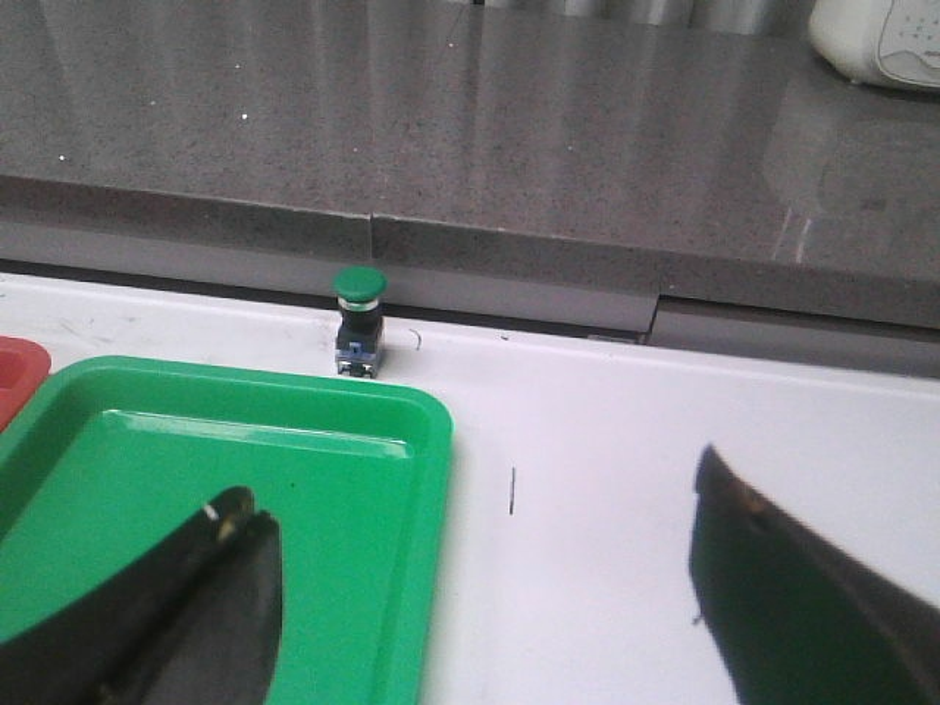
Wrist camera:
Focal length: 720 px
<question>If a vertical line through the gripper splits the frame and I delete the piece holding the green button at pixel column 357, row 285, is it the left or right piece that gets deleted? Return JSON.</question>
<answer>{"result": "left"}</answer>
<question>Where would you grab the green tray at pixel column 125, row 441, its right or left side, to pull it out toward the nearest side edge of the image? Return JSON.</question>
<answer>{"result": "left"}</answer>
